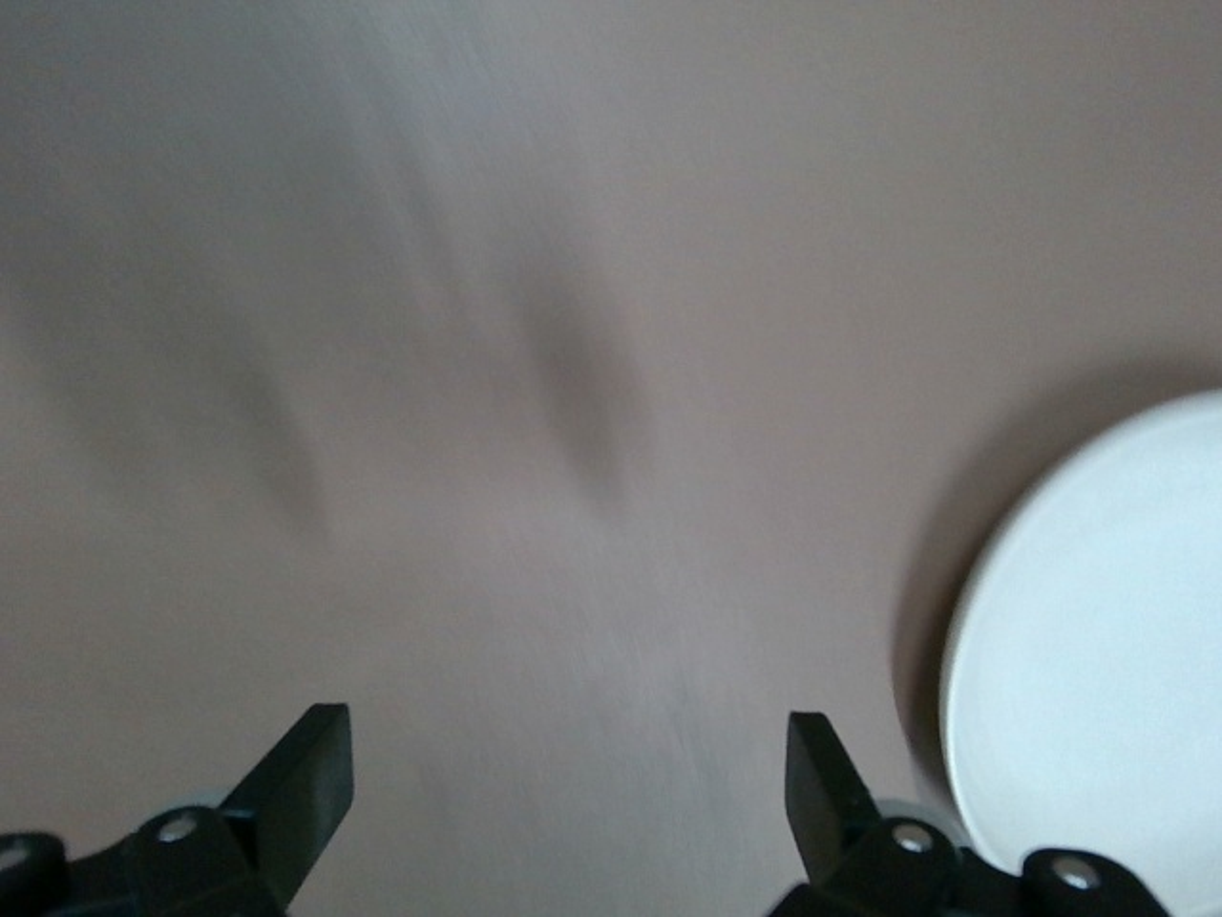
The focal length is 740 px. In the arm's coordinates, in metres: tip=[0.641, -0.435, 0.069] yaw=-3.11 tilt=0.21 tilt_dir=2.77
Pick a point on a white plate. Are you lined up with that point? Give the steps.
White plate: at (1083, 650)
Spot straight below the gripper: (539, 620)
Offset right in the image ≈ 0.202 m
Offset up in the image ≈ -0.029 m
Image right, in the arm's axes = (cos(yaw), sin(yaw)) = (cos(-3.11), sin(-3.11)) = (-1.000, -0.032)
Image up, in the arm's axes = (-sin(yaw), cos(yaw)) = (0.032, -1.000)
Move = offset right × image right + offset up × image up = 0.202 × (-1.000, -0.032) + (-0.029) × (0.032, -1.000) = (-0.203, 0.023) m
Target = tip + move = (0.641, -0.435) + (-0.203, 0.023) = (0.438, -0.412) m
Length of the move = √((-0.203)² + 0.023²) = 0.204 m
Lined up (within 0.02 m)? 0.204 ≥ 0.02, so no
